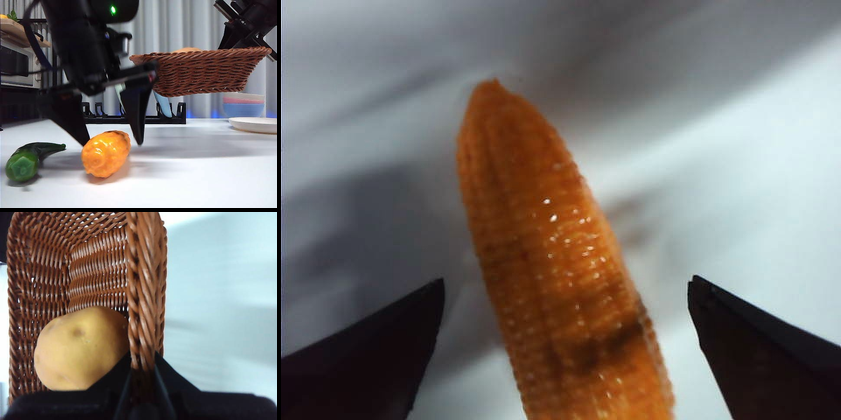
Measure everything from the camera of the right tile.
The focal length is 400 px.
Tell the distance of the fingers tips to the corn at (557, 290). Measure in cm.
1.2 cm
